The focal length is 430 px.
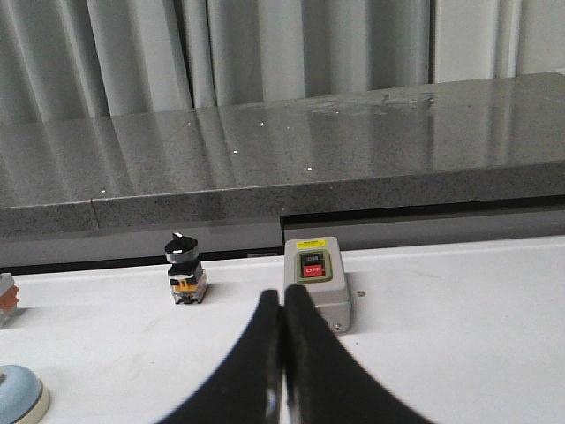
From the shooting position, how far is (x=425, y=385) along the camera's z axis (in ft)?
1.094

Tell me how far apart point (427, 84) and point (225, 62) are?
490mm

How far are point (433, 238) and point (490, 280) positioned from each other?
0.092 m

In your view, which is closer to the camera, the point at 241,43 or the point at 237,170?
the point at 237,170

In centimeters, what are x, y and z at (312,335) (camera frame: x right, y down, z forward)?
(0.7, 2.6, 8.7)

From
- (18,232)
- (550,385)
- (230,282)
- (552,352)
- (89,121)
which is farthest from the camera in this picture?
(89,121)

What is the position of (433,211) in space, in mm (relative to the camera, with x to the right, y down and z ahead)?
(183, 12, 518)

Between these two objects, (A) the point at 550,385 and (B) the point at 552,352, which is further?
(B) the point at 552,352

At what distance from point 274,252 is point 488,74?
2.527ft

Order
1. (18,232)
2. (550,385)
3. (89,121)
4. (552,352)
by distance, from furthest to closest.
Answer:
(89,121) → (18,232) → (552,352) → (550,385)

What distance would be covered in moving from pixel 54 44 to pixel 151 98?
0.869 feet

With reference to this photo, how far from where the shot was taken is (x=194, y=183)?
543mm

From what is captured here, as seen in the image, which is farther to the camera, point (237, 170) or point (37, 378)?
point (237, 170)

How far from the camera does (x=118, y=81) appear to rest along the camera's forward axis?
109.4 cm

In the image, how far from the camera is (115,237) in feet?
1.793

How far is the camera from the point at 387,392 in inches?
2.64

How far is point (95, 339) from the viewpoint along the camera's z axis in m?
0.430

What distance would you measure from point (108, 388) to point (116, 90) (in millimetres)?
892

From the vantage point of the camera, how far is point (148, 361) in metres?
0.393

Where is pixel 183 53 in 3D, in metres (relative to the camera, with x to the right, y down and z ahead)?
(-0.235, -0.360, 1.062)

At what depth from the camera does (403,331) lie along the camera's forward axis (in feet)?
1.281

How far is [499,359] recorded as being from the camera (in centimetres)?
34.9

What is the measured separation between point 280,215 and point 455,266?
204mm
